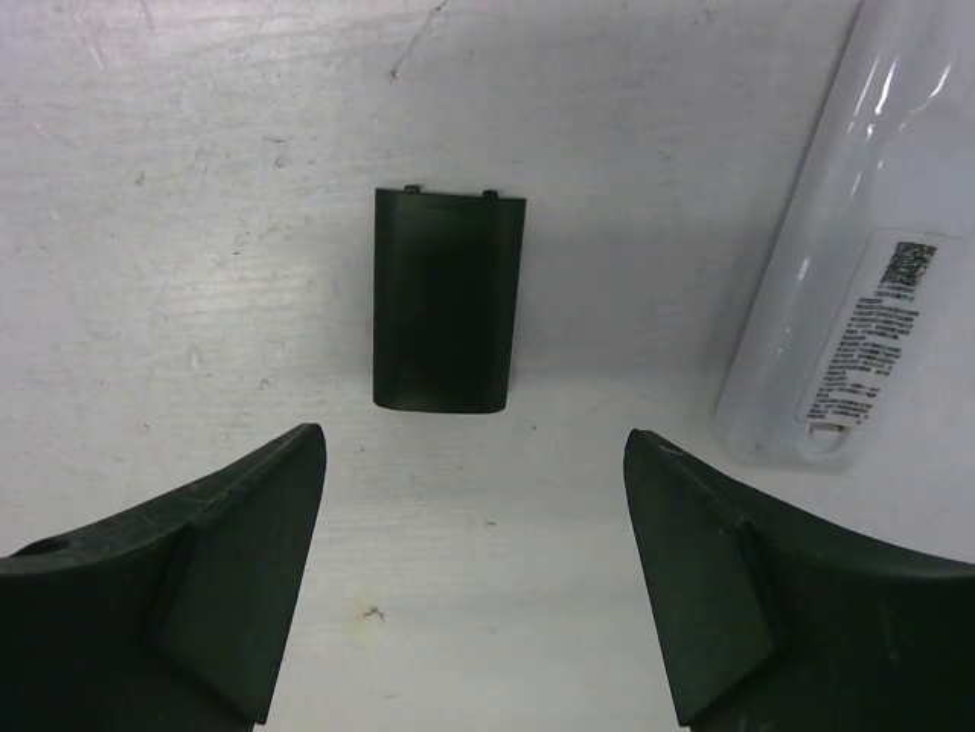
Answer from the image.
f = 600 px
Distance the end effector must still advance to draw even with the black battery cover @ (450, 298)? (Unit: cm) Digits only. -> 3.6
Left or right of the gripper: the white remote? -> right
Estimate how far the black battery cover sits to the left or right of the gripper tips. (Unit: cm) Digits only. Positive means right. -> -0.6
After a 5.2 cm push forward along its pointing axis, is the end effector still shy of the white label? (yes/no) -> No.
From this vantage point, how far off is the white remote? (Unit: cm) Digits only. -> 15.9
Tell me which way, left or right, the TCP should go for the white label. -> right
